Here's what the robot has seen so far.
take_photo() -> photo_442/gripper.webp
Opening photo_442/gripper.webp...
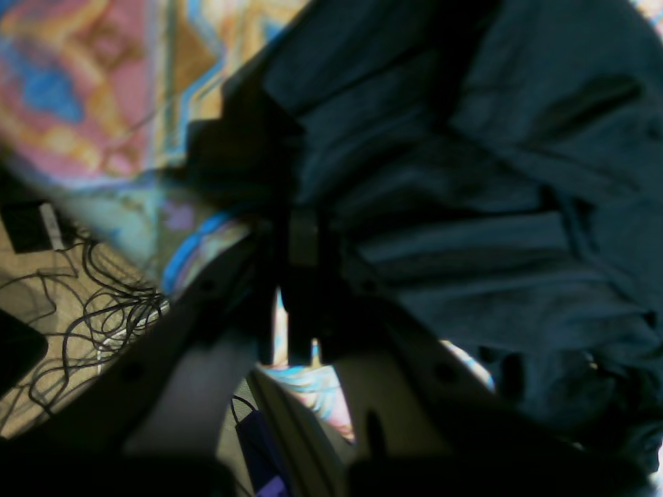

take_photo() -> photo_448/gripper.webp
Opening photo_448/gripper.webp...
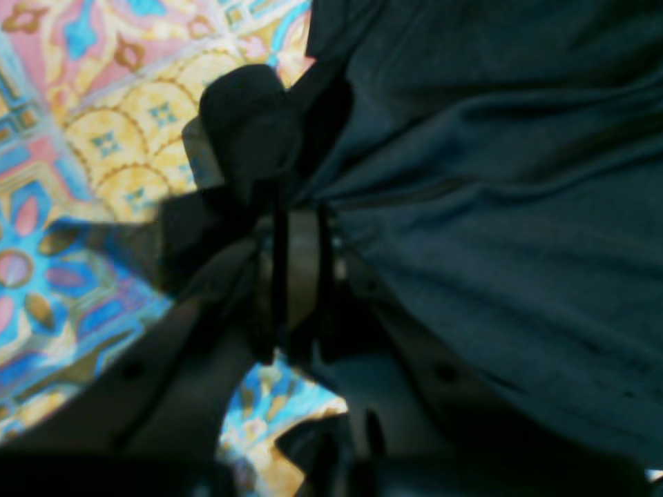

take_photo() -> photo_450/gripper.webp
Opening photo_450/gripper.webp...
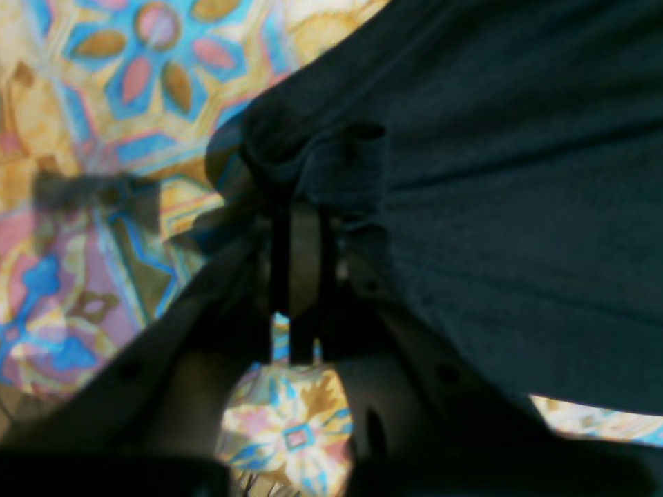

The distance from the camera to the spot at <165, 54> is 5 inches.
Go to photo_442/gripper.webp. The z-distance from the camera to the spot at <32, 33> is 4 inches.
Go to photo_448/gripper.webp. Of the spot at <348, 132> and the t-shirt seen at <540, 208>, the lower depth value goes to the spot at <348, 132>.
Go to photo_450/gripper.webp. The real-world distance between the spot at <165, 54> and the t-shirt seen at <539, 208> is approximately 6 inches.
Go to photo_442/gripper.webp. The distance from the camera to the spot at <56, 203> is 4 inches.
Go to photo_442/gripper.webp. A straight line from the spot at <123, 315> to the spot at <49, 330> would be 6 inches long.
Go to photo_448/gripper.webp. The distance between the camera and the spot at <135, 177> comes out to 7 inches.
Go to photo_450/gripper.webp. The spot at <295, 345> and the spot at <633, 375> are 7 inches apart.
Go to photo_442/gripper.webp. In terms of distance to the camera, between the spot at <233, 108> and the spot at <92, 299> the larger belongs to the spot at <92, 299>.
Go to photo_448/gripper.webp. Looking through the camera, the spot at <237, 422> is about 7 inches away.
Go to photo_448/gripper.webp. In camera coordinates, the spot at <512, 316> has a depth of 7 inches.
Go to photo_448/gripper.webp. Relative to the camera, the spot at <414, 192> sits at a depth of 7 inches.
